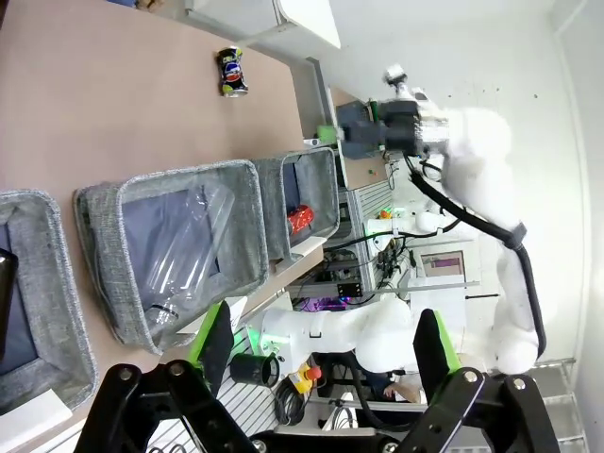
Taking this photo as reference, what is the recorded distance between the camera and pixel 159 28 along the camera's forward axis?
1.431ft

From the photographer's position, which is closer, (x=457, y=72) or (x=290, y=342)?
(x=290, y=342)

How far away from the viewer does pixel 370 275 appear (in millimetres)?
1478

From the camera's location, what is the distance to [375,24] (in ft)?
6.130

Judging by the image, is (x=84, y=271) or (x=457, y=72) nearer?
(x=84, y=271)

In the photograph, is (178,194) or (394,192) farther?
(394,192)

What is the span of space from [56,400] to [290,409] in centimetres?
72.6

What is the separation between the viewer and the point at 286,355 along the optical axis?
79.4 cm

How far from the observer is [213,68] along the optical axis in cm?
56.5

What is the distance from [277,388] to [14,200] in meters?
0.785

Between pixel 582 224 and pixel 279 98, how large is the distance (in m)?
2.266

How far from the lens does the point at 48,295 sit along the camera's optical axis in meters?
0.279

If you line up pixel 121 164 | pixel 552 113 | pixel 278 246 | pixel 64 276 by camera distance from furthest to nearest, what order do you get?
pixel 552 113 > pixel 278 246 > pixel 121 164 > pixel 64 276

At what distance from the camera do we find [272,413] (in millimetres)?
837

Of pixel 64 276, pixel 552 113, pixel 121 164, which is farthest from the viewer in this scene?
pixel 552 113

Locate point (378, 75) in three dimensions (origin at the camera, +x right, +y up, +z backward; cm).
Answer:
(46.4, 112.0, -204.2)

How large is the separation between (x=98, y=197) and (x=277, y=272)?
404mm

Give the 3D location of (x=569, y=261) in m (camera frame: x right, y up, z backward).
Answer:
(1.897, -0.132, -1.972)

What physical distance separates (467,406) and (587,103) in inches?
94.38

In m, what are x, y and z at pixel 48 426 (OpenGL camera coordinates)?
(-0.254, -0.178, -0.226)

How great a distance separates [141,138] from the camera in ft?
1.395

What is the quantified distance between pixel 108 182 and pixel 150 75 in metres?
0.192

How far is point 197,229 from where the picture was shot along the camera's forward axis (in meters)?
0.512
